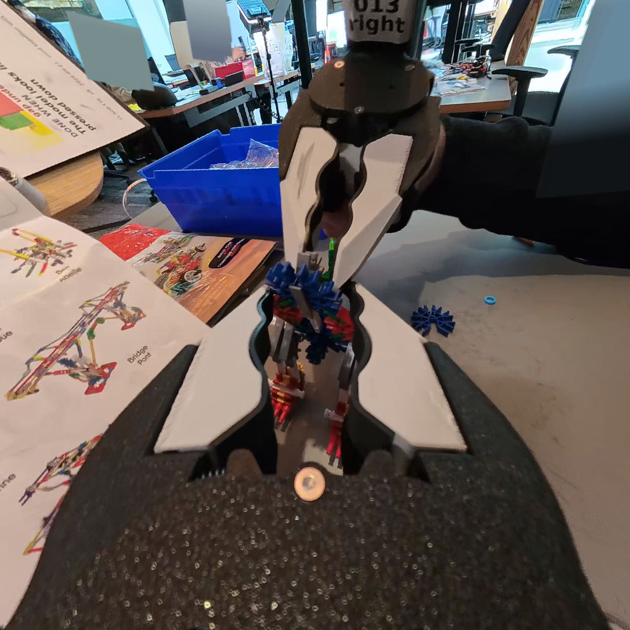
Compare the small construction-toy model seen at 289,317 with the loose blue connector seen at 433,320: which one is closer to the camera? The small construction-toy model
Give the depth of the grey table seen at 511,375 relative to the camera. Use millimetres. 209 millimetres
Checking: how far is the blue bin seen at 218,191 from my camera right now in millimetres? 367 millimetres
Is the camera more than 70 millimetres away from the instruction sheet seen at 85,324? Yes
